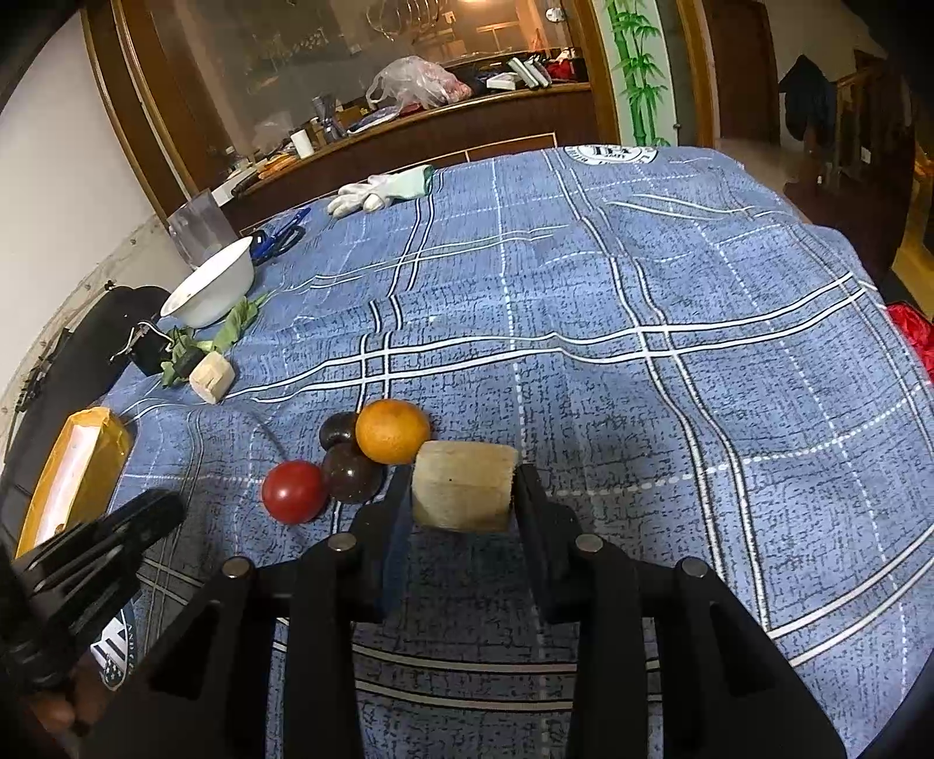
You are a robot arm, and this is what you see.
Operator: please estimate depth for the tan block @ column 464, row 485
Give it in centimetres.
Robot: 10.2 centimetres
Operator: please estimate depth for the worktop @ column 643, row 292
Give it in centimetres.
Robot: 18.5 centimetres
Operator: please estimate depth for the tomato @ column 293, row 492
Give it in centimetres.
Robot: 13.9 centimetres
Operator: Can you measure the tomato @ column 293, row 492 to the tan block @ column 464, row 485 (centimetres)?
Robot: 8.4 centimetres
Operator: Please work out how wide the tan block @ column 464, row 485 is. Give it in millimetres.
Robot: 30 millimetres
